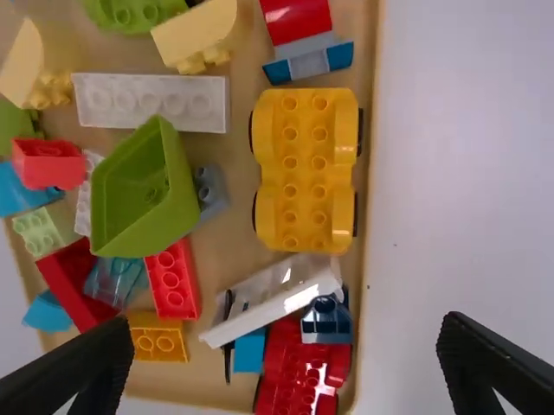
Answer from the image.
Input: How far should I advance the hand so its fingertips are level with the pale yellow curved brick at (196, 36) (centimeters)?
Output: 12.0 centimeters.
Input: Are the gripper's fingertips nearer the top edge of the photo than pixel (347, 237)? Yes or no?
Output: No.
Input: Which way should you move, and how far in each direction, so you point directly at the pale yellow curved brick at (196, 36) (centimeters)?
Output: Move 4.4 centimeters left and 7.7 centimeters up.
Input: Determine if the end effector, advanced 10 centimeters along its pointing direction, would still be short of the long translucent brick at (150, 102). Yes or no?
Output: Yes
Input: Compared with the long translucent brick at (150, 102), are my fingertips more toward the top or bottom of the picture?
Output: The fingertips are nearer the bottom of the picture than the long translucent brick at (150, 102).
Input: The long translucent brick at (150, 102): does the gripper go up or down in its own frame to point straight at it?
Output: It's up in the gripper's frame.
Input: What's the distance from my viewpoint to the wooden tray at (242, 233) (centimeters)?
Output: 23.4 centimeters from the camera.
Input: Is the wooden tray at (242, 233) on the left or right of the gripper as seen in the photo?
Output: I'd say left.
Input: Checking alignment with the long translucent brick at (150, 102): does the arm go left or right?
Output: Left, I think.
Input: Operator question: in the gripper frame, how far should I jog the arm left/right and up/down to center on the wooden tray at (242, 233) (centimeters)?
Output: It's 2.9 centimeters left and 4.5 centimeters down in the gripper's frame.
